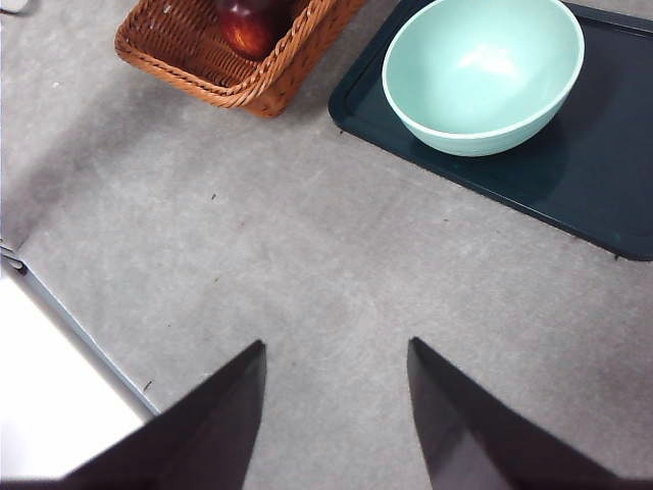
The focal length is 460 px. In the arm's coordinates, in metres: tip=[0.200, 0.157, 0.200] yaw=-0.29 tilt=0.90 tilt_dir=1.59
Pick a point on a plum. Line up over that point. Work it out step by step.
Plum: at (248, 22)
Going straight down, the gripper lands at: (442, 424)
Offset right in the image ≈ -0.114 m
Offset up in the image ≈ 0.302 m
Image right, in the arm's axes = (cos(yaw), sin(yaw)) = (cos(-0.29), sin(-0.29)) = (0.958, -0.286)
Image up, in the arm's axes = (-sin(yaw), cos(yaw)) = (0.286, 0.958)
Move = offset right · image right + offset up · image up = -0.114 · (0.958, -0.286) + 0.302 · (0.286, 0.958) = (-0.023, 0.322) m
New position = tip + move = (0.200, 0.157) + (-0.023, 0.322) = (0.177, 0.479) m
Distance to move = √((-0.023)² + 0.322²) = 0.323 m
Lined up already (within 0.02 m)? 0.323 ≥ 0.02, so no
